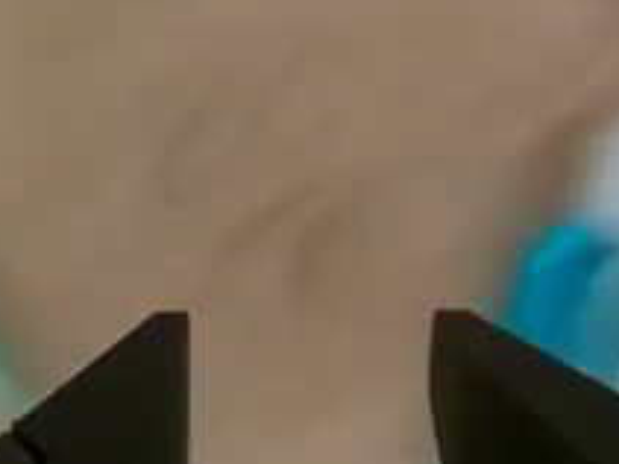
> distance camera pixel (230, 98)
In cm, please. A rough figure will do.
17 cm or so.
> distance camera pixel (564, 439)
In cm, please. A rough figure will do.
8 cm or so.
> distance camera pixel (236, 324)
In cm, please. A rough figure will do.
19 cm or so.
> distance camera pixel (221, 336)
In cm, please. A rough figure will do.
19 cm or so.
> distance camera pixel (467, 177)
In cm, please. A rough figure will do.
19 cm or so.
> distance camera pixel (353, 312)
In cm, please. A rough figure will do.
19 cm or so.
